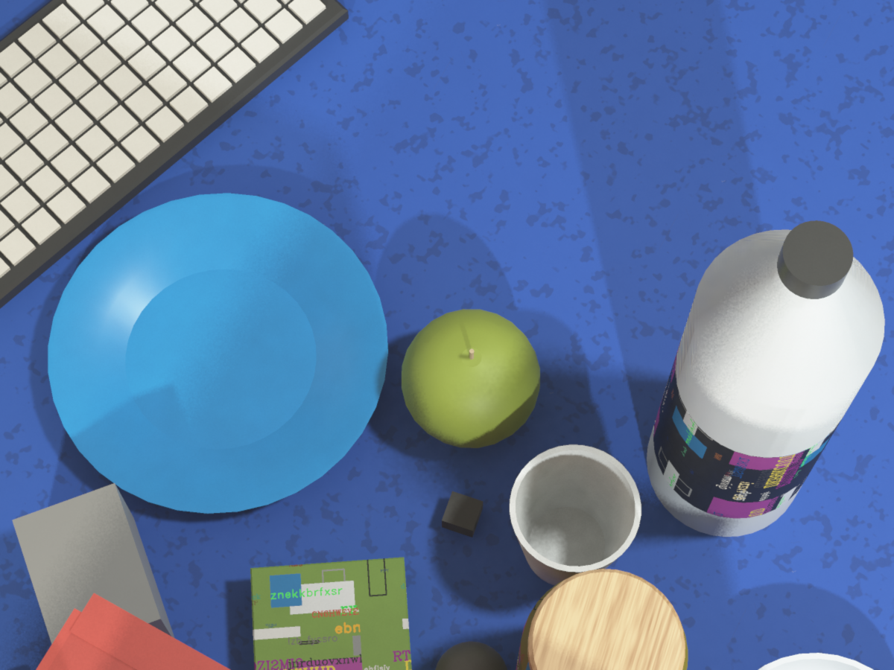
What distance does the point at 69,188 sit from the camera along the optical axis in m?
1.208

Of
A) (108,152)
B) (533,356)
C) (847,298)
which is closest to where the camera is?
(847,298)

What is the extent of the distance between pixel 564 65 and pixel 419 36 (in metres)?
0.090

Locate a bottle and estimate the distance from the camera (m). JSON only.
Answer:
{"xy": [763, 377], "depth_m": 0.924}

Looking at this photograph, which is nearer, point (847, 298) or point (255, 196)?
point (847, 298)

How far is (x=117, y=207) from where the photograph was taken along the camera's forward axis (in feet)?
3.978

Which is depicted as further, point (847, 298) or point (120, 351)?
point (120, 351)

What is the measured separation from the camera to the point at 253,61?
4.058ft

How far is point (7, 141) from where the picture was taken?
121.5 centimetres

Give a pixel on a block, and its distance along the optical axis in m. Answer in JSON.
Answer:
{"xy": [89, 559], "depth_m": 1.074}

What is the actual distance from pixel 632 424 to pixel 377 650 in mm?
199

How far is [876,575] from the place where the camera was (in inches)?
45.03

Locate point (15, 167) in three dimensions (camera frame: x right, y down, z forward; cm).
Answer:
(-25.3, -9.8, 120.9)

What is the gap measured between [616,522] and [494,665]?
0.103 metres

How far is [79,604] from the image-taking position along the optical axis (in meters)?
1.065

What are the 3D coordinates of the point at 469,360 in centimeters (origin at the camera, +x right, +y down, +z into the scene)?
(1.2, 1.4, 111.1)

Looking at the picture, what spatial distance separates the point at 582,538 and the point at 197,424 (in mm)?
227

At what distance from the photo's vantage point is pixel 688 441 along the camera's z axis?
40.97 inches

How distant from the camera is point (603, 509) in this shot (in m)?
1.132
